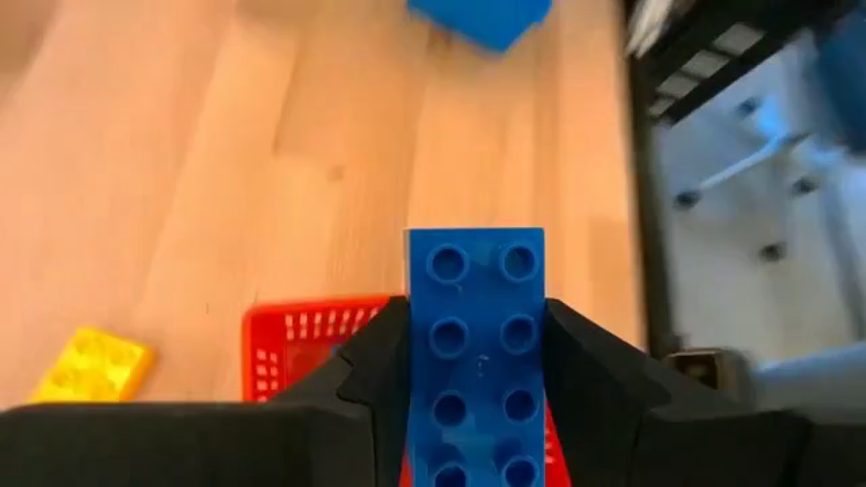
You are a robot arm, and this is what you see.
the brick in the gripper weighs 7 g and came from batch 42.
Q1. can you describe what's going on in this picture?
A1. a black gripper is holding a blue toy brick with two columns of round studs or holes over a wooden table. behind it there's a red basket, with a yellow brick off to the left and another blue object at the top. on the right, past the table edge, you can see a blurry floor and what looks like a wheeled chair base.

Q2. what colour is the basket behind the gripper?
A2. bright red

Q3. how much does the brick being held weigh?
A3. the brick being held weighs 7 g.

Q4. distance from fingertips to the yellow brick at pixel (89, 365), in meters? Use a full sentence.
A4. The yellow brick at pixel (89, 365) sits 0.210 metres from the gripper's fingertips.

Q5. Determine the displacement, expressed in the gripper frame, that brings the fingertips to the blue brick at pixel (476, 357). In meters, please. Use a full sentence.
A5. In the end effector's own frame, reaching the blue brick at pixel (476, 357) takes a move of 0.001 metres to the left, 0.002 metres down and 0.012 metres back.

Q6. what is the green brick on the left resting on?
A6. it's yellow, not green, and it's on the wooden table

